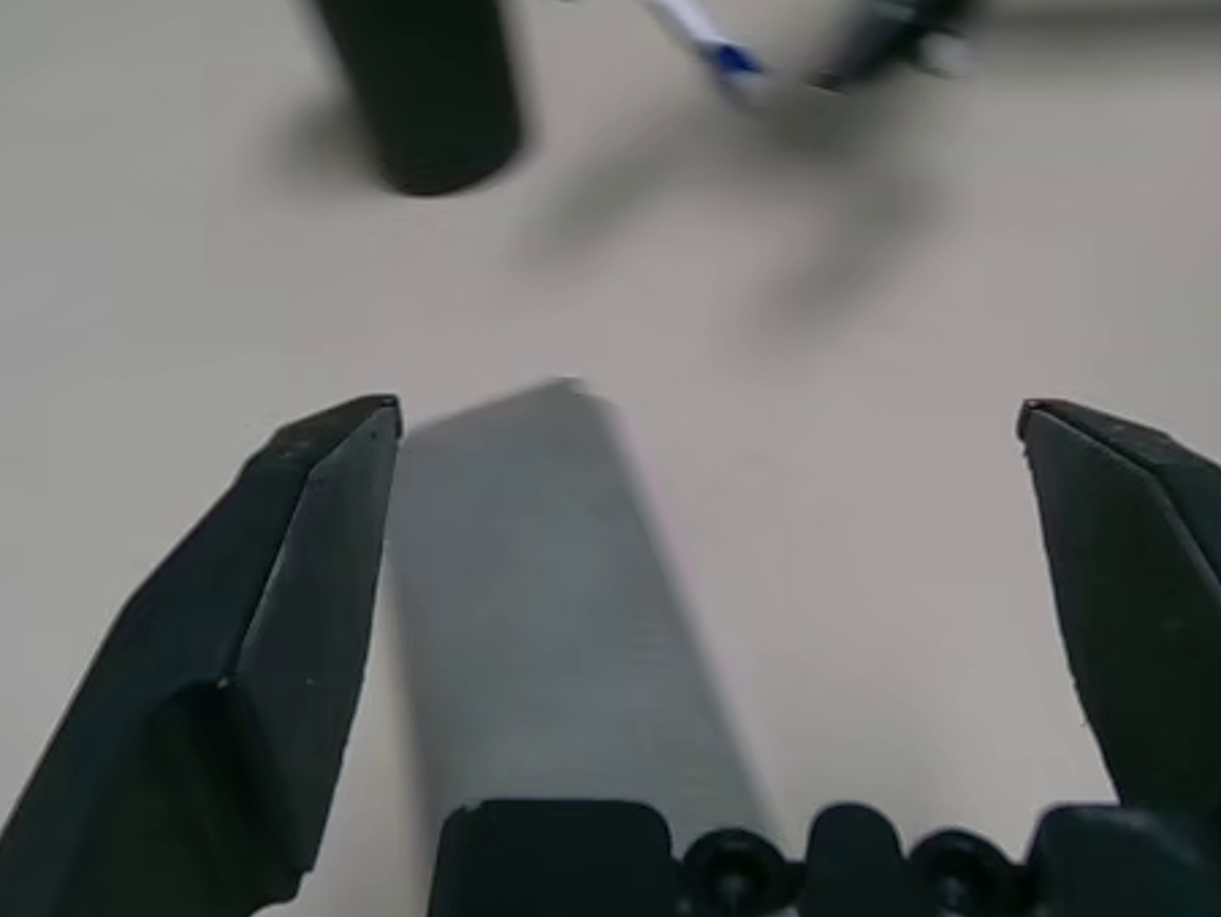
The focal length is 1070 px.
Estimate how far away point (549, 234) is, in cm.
35.0
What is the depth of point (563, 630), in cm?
20.5
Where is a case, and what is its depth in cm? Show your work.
Pixel: (552, 587)
Edge pixels: (400, 643), (685, 605)
Size in the image = √((685 − 400)² + (643 − 605)²) = 288 px
Physical size ≈ 5.7 cm
Distance = focal length × physical size / size in the image = 1070 × 5.7 / 288 = 21.2 cm
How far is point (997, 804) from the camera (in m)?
0.192
